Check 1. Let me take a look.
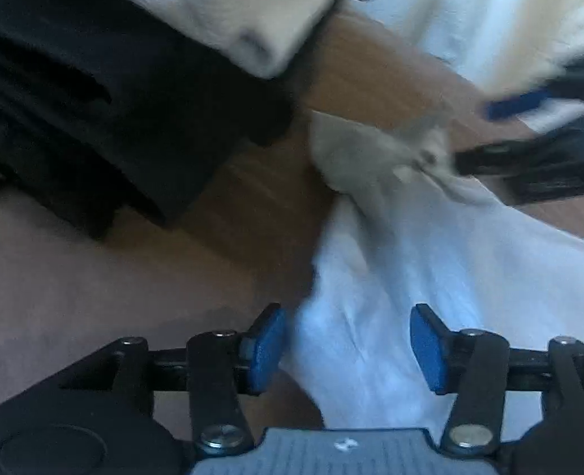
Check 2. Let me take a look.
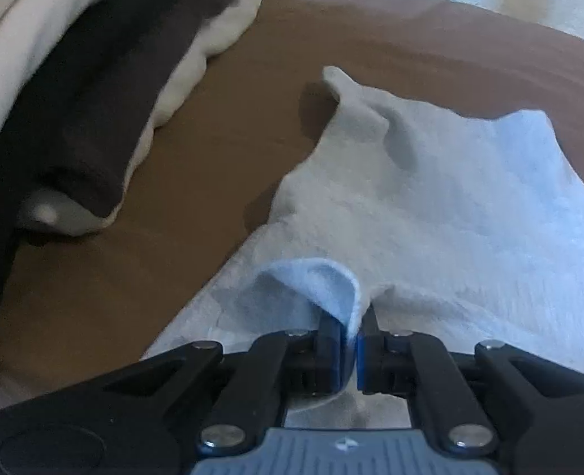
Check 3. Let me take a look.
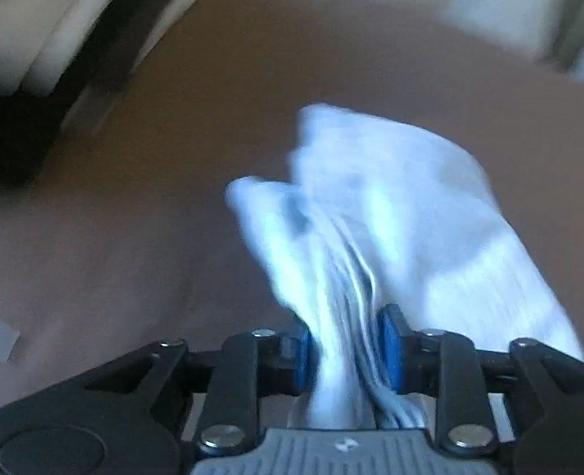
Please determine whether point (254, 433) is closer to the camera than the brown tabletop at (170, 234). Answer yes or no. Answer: yes
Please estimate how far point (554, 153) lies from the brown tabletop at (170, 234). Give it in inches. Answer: 20.1
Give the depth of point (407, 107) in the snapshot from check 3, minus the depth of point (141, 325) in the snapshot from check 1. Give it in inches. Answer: 12.2
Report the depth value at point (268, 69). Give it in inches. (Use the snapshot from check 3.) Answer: 18.0
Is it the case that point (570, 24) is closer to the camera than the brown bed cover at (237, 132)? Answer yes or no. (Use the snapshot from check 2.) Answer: no
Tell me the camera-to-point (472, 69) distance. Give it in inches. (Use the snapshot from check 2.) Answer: 13.8
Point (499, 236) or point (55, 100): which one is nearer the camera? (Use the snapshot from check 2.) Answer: point (55, 100)
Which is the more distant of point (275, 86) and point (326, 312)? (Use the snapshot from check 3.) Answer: point (275, 86)
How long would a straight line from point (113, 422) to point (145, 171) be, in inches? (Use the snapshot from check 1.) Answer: 4.1
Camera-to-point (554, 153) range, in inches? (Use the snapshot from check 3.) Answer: 19.7
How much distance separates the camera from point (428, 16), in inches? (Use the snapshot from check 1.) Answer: 28.7
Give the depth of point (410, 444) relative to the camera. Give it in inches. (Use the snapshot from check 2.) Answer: 2.4
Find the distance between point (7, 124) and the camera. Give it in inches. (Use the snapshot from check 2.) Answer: 4.8
